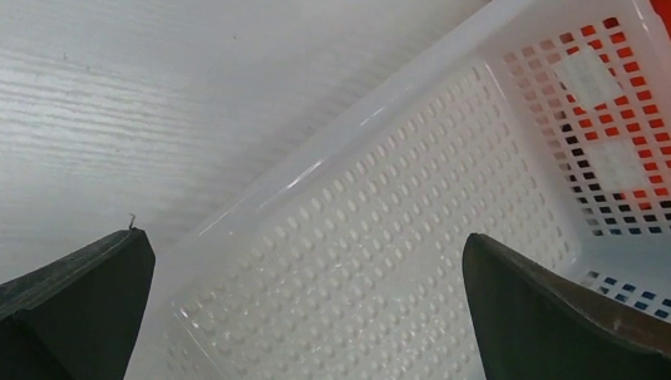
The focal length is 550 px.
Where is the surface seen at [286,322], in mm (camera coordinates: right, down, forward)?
(-30, 80, 330)

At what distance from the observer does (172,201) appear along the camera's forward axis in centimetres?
29.7

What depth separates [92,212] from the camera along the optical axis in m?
0.279

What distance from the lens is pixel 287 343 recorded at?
331mm

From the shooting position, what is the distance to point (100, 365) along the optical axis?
0.382 ft

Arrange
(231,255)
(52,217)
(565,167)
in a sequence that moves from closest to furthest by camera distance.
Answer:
1. (52,217)
2. (231,255)
3. (565,167)

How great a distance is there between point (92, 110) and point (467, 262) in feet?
0.706

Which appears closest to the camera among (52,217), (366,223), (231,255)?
(52,217)

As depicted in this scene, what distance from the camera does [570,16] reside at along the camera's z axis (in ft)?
1.094

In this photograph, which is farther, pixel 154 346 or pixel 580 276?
pixel 580 276

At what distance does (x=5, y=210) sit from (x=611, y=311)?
26.8cm

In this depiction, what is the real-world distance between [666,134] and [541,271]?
29.3 cm

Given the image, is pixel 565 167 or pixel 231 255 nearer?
pixel 231 255

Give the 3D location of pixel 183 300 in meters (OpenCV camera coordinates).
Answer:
(-0.085, 0.061, 0.302)

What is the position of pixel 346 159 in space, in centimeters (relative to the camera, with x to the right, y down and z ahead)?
(0.7, -1.9, 34.5)

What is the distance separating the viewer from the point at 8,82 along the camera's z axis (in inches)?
10.20

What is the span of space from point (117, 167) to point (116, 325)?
17.7 centimetres

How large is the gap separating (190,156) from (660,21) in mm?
280

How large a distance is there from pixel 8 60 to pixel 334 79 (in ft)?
0.586

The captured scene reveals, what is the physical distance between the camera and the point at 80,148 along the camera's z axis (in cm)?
27.5

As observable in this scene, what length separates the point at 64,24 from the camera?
0.884ft

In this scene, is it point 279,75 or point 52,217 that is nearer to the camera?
point 52,217

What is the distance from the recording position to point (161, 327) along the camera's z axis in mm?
297
